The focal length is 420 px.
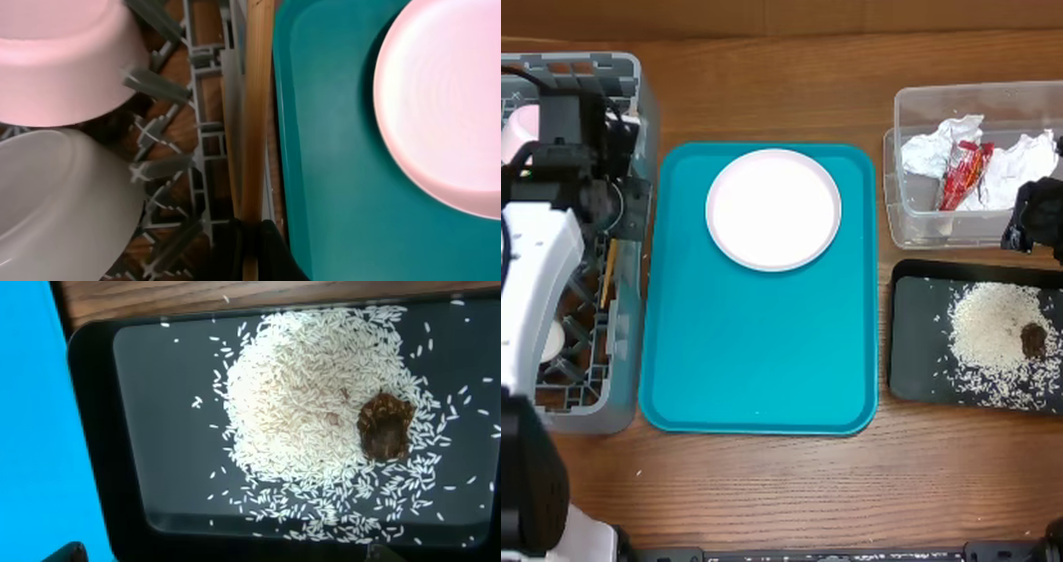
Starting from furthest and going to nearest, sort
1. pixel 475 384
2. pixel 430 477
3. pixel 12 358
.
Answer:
pixel 12 358, pixel 430 477, pixel 475 384

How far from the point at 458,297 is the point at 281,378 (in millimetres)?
109

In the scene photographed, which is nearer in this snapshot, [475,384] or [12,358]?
[475,384]

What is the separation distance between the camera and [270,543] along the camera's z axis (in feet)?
1.042

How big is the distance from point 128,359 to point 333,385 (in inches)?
5.48

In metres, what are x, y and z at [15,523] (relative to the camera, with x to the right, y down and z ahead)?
(-0.210, 0.092, 0.359)

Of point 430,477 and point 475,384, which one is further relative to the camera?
point 430,477

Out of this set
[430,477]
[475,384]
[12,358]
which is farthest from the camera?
[12,358]

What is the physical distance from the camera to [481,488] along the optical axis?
277mm

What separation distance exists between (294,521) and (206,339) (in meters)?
0.146

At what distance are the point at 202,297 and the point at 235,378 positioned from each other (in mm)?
57

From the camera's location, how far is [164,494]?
1.051 ft

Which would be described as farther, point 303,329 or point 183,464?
point 183,464

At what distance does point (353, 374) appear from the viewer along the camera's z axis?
0.854ft

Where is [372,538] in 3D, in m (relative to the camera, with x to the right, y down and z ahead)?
(0.086, 0.083, 0.303)

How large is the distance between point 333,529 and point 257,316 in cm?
16.0

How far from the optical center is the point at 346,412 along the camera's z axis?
26.9cm

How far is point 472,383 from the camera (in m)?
0.253

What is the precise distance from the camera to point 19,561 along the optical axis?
37.5 cm

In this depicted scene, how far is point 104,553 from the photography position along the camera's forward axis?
0.352 metres

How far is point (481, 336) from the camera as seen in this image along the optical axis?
0.798ft

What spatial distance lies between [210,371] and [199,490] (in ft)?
0.308

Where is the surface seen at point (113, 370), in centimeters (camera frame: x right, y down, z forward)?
(-9.6, -3.6, 28.5)
